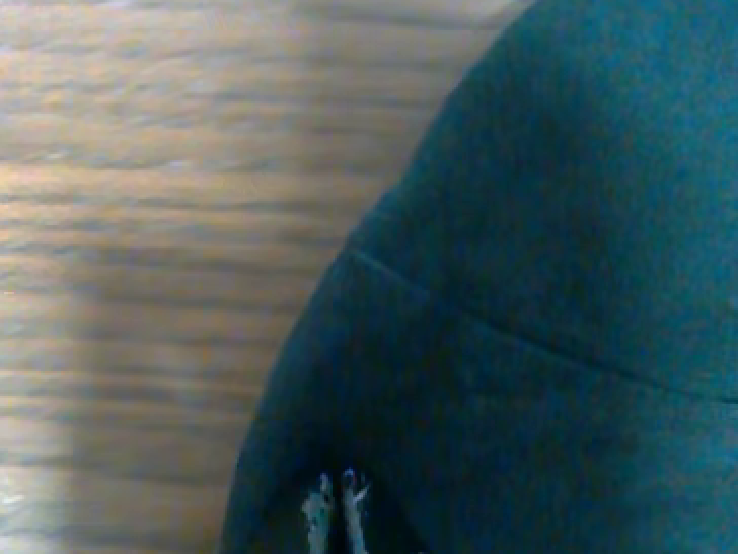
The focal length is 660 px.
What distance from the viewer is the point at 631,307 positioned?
0.104 meters

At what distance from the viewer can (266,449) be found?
0.100 meters

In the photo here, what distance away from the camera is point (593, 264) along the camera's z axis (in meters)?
0.104

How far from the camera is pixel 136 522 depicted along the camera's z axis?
3.86 inches

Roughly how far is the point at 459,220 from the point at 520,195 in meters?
0.010

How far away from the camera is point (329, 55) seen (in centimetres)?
10.5

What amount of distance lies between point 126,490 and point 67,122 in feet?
0.191

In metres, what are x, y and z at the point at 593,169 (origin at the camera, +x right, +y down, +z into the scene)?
(0.035, -0.017, 0.105)

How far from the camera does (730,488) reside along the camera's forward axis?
103 mm

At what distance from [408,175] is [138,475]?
0.062 metres

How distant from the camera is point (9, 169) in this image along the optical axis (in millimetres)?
101

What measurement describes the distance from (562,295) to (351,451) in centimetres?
4.0

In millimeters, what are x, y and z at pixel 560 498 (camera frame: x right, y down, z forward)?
(29, 34, 103)

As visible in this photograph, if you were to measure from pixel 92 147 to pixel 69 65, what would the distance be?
0.014 metres

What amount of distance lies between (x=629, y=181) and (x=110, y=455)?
91 millimetres

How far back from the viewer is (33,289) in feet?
0.328

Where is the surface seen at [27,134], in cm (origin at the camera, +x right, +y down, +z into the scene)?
(-5.5, -2.3, 10.2)

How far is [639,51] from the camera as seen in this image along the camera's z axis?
0.107 m
